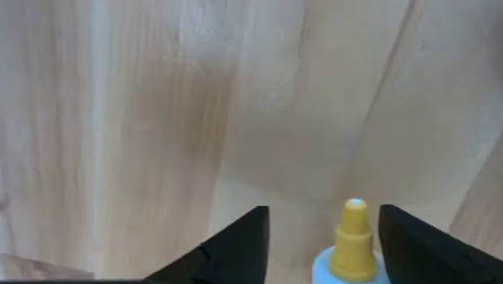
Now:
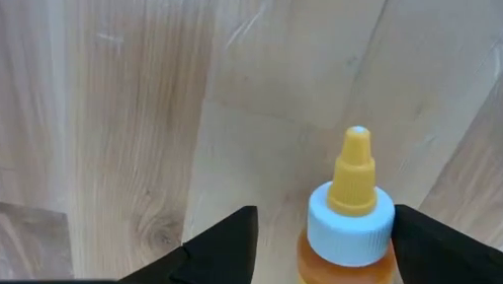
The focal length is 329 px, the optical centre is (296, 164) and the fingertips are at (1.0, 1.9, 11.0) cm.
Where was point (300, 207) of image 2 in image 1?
[305, 272]
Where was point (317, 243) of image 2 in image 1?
out of view
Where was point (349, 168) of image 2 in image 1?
[348, 237]
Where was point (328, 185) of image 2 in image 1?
[331, 250]
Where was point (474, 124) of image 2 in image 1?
[468, 198]
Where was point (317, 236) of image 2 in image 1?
out of view
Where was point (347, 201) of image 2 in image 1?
[348, 268]
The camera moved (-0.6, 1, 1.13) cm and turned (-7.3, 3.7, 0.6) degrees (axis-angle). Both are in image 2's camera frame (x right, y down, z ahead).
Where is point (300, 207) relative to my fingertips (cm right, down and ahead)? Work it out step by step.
Match in image 1: (305, 272)
Lens distortion: small
With the camera's turn undone = (305, 272) rotated by (7.3, -3.7, -0.6) degrees = (285, 227)
Shift in y = 227 - 207 = 20 px
Pixels from centre = 227 - 164 = 63 px
Depth = (focal length · move down - pixels from centre · move ahead) / shift = (329 · 1 - 63 · 1.13) / 20 = (329 - 71.19) / 20 = 257.81 / 20 = 12.9 cm
Right of the camera = (x - centre x) · depth / focal length = (300 - 296) · 12.9 / 329 = 0.2 cm
Down from the camera = (y - centre y) · depth / focal length = (207 - 164) · 12.9 / 329 = 1.7 cm
From the fingertips = (right, down, depth) - fingertips = (0.2, 1.7, 12.9) - (1.0, 1.9, 11.0) = (-0.8, -0.2, 1.9) cm
Would the fingertips close on that exact spot? no
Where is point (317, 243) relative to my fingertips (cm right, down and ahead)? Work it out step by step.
Match in image 1: out of view, so can't triangulate
Depth ≈ 10.0 cm
Right of the camera = (x - centre x) · depth / focal length = (317 - 296) · 10.0 / 329 = 0.6 cm
Down from the camera = (y - centre y) · depth / focal length = (243 - 164) · 10.0 / 329 = 2.4 cm
From the fingertips = (right, down, depth) - fingertips = (0.6, 2.4, 10.0) - (1.0, 1.9, 11.0) = (-0.4, 0.5, -1.0) cm
Would the fingertips close on that exact spot? yes
